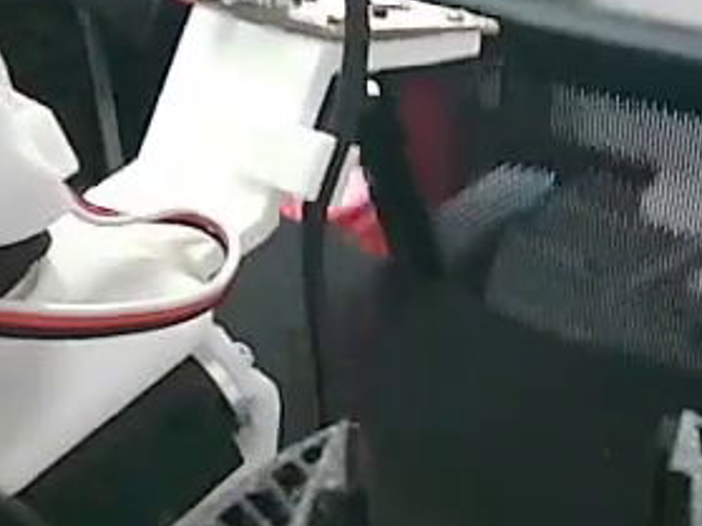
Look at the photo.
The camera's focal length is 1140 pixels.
What's the distance to point [393, 524] from the camera position (millimetres)?
=> approximately 461 mm
Let me know the depth of point [627, 486]. In millimetres, please.
=> approximately 474 mm
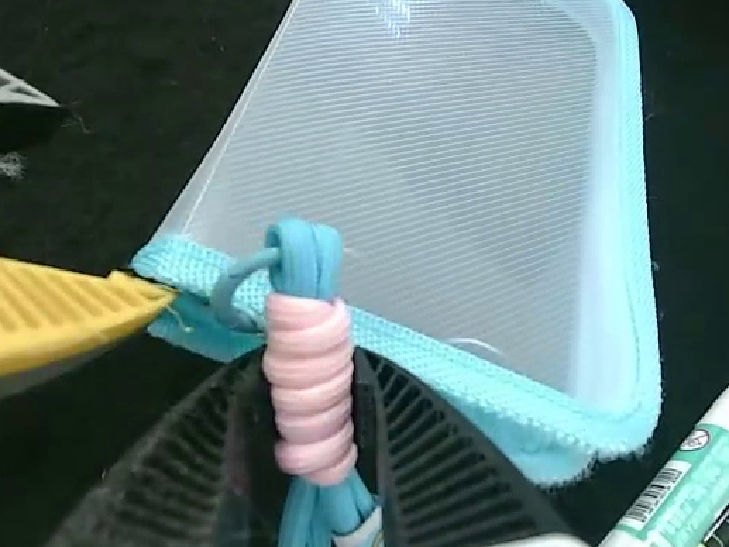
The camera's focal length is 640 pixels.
What's the distance to point [356, 491] from the camera position (millimetres)?
=> approximately 127 mm
Let me know the depth of point [499, 157]. In millimetres, please.
=> approximately 237 mm
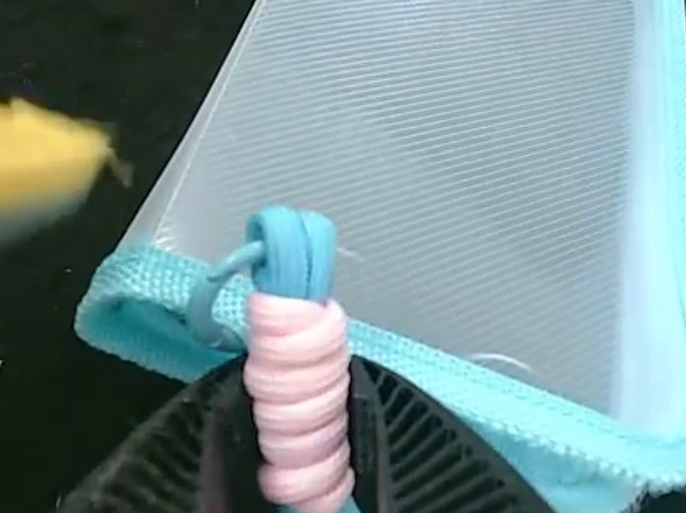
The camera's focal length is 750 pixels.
What's the distance to point [152, 390] from the camera position (millimetres)?
=> approximately 193 mm
Let me know the depth of point [451, 32]. In millimetres, please.
=> approximately 207 mm
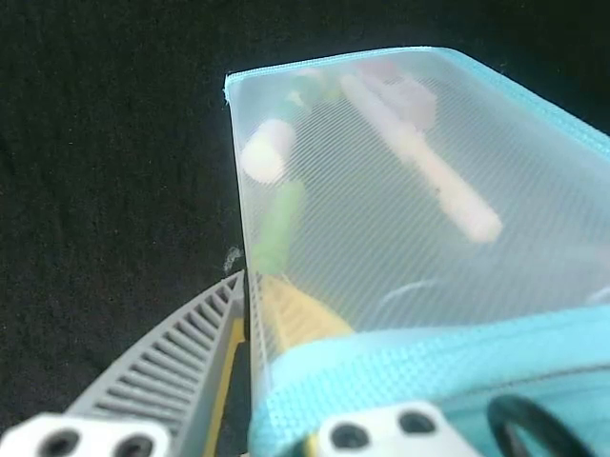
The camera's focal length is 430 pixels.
What's the distance to point [41, 168] from the camera position (millimetres)?
=> approximately 251 mm
Let me know the depth of point [279, 30]. In millimetres, please.
=> approximately 243 mm
